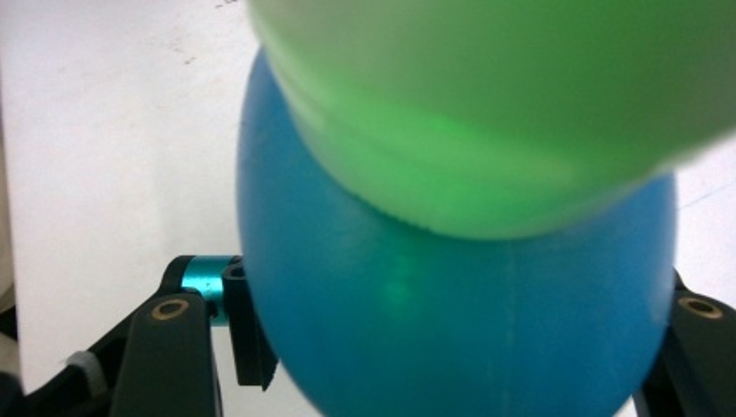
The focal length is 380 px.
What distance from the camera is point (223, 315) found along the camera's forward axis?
0.090 m

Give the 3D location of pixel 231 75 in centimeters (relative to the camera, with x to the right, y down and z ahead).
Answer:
(-9.1, -8.9, 25.1)

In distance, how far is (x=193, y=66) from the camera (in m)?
0.255

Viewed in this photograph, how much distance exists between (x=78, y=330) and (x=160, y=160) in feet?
0.335

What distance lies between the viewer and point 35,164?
0.230m

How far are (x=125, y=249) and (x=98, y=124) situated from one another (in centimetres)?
9.0

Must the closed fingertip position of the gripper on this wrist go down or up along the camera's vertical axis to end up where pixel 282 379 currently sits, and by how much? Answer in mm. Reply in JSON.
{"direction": "down", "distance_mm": 78}

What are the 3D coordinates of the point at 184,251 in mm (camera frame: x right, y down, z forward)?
(-101, 24, 209)

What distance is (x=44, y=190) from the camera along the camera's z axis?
0.224 meters

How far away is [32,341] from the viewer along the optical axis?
0.193 metres

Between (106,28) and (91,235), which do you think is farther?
(106,28)

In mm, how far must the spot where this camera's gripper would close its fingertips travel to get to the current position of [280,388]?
120

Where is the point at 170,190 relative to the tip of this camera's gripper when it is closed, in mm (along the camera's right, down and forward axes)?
(-125, -17, 110)

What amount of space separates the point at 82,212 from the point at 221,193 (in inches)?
3.20

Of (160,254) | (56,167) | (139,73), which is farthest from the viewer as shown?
(139,73)

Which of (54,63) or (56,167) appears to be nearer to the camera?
(56,167)

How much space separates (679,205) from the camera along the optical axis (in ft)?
0.700

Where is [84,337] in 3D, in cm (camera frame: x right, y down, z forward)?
(-14.6, 6.7, 19.4)

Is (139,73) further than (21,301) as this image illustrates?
Yes

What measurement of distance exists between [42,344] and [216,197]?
0.371ft

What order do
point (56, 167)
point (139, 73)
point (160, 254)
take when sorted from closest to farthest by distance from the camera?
point (160, 254)
point (56, 167)
point (139, 73)

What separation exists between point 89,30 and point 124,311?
207 millimetres

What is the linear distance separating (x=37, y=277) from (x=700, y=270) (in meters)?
0.360

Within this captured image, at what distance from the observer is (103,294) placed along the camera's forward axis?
20.2 centimetres

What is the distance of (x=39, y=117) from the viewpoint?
24.2 centimetres

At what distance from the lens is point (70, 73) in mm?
254

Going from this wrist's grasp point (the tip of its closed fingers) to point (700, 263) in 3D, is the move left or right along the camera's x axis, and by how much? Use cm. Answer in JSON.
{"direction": "right", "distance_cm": 17.1}
